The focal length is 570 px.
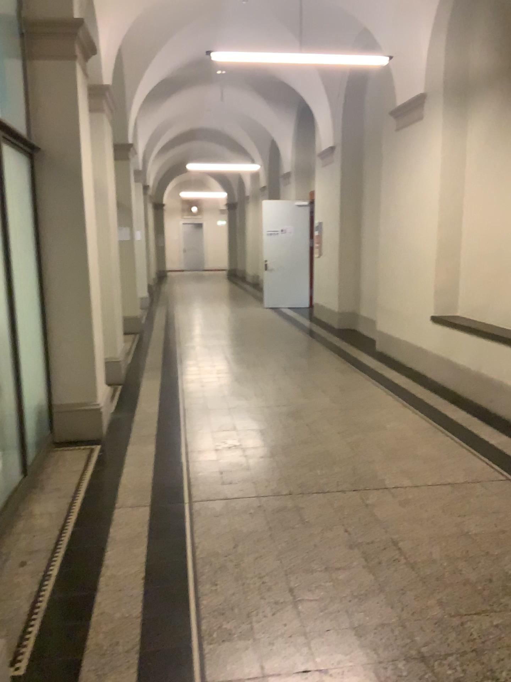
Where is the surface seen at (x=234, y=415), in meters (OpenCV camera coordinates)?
(-0.17, 0.69, 4.80)

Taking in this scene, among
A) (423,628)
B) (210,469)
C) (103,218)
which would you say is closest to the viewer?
(423,628)

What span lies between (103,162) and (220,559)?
3.47 m

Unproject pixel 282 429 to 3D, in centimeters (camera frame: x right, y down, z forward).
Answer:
(22, 76, 452)

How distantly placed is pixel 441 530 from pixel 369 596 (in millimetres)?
730

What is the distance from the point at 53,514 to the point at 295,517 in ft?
4.43

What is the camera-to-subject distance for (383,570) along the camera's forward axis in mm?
2625

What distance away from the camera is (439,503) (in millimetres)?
3275

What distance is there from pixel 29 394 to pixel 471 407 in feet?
11.5

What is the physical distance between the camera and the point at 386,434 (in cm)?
439

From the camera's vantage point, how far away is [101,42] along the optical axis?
16.3 feet

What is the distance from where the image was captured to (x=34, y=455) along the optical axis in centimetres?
379

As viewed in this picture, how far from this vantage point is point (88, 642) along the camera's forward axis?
219 cm

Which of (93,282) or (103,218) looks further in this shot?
(103,218)

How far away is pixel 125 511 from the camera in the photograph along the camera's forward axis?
3227 mm

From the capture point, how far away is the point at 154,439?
14.2 ft

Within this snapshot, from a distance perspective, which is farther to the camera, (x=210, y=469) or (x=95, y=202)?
(x=95, y=202)

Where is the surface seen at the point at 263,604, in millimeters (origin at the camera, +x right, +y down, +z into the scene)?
(38, 1142, 2400)

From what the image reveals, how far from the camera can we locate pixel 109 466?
386 centimetres

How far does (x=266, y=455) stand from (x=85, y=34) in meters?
3.27

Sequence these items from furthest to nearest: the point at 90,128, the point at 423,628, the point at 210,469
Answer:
the point at 90,128
the point at 210,469
the point at 423,628

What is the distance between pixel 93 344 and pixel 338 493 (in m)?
2.27
